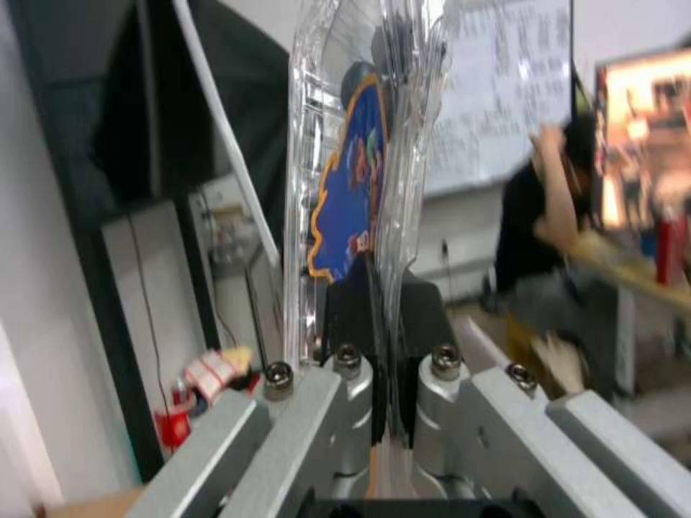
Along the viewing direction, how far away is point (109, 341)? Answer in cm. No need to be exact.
76
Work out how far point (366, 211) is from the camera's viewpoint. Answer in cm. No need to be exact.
14
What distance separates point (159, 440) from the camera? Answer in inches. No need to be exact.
36
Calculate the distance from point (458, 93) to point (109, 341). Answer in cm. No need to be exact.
230
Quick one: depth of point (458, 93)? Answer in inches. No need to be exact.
94
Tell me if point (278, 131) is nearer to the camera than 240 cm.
yes
